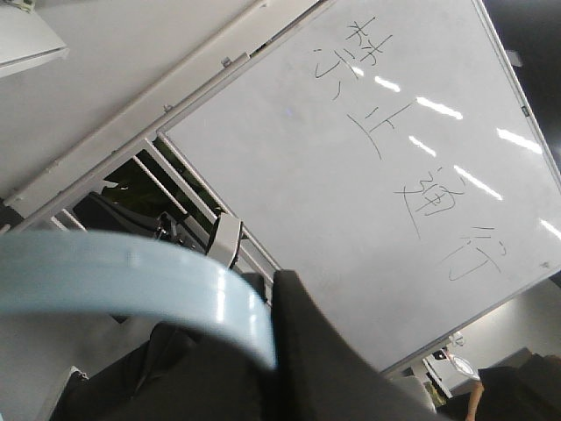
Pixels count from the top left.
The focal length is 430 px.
> From this vantage point, how far off is point (507, 288)? Tell me briefly.
Relative to the camera, point (507, 288) sits at a depth of 141.6 cm.
> Compute the norm of the vector from point (102, 14) to point (88, 55). Tell me briefly.
Point (88, 55) lies at a distance from point (102, 14) of about 13.3 cm.
> Which is nearer to the camera, would you say: point (88, 55) or point (425, 18)? Tell me briefly.
Between point (88, 55) and point (425, 18), the one that comes first in depth is point (425, 18).
> Which one is more in the foreground, point (175, 315) or point (408, 54)? Tell me briefly.
Between point (175, 315) and point (408, 54), the one that comes first in depth is point (175, 315).
> Give the range difference of point (102, 14) relative to point (147, 408). Tell me briefly.
Depth-wise, point (102, 14) exceeds point (147, 408) by 119.1 cm.
